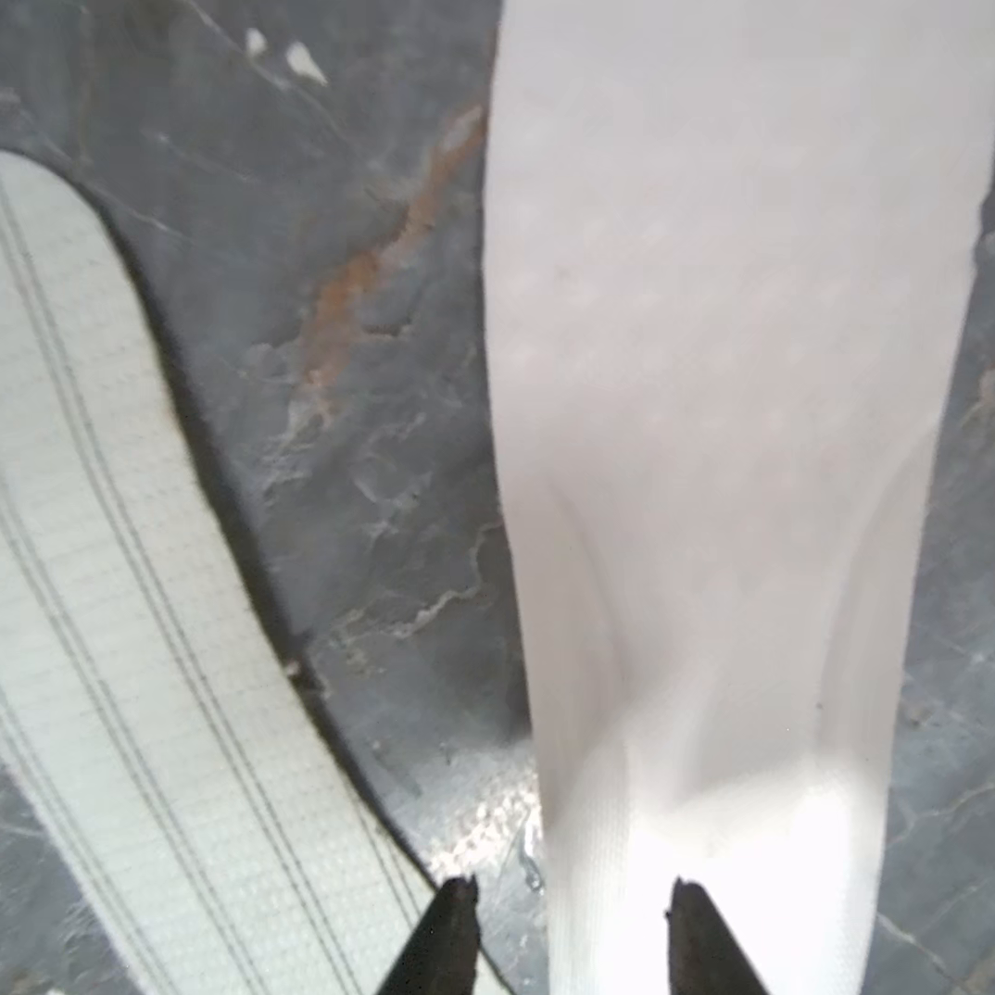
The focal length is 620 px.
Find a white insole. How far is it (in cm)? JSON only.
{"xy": [734, 189], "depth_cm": 9.5}
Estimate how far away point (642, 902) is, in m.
0.120
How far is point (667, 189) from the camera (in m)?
0.096
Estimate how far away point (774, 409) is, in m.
0.102
